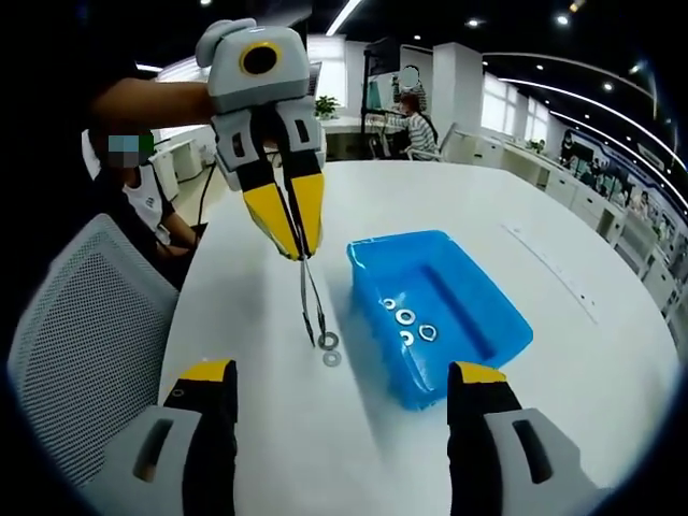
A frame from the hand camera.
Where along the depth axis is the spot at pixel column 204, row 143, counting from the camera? 3188 millimeters
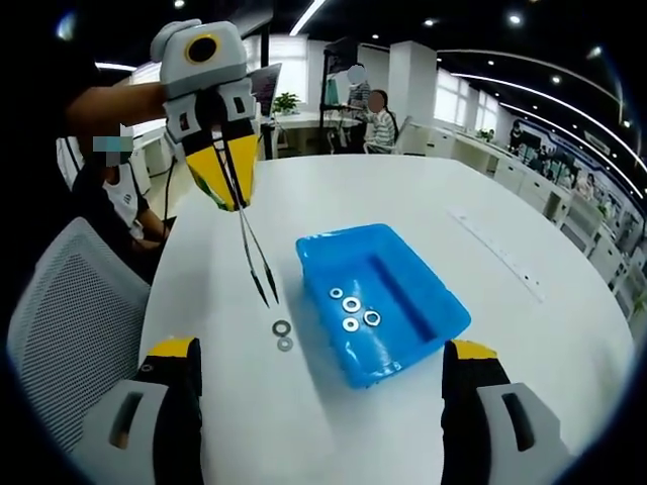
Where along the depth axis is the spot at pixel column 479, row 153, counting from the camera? 2437 millimeters
